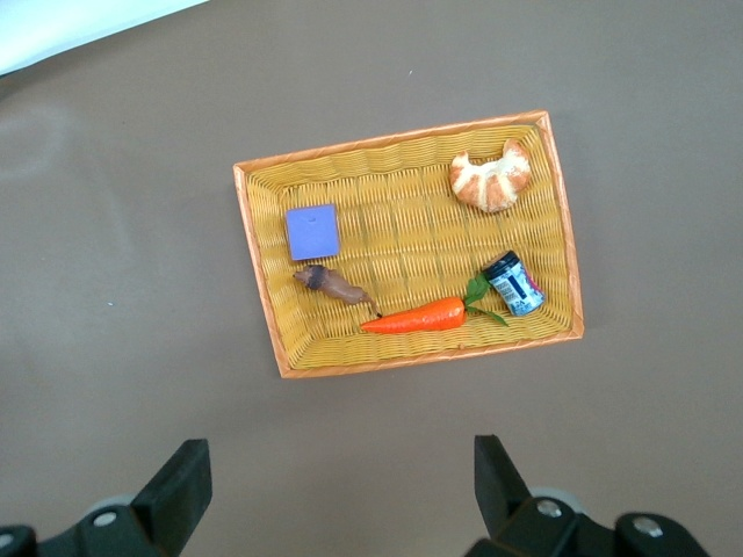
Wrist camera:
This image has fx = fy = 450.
Which edge of the photo, left or right, is the croissant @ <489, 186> farther from?
left

Held at the same distance in front of a wrist camera, which would block more of the view, the purple cube @ <310, 225> or the yellow basket @ <413, 244>?
the yellow basket

If the croissant drifted to the right in the image, would it gain clearance from the purple cube @ <310, 225>?
yes

Which would need a smaller patch of clear table to be put down, the purple cube @ <310, 225> or the yellow basket @ <413, 244>?
the purple cube

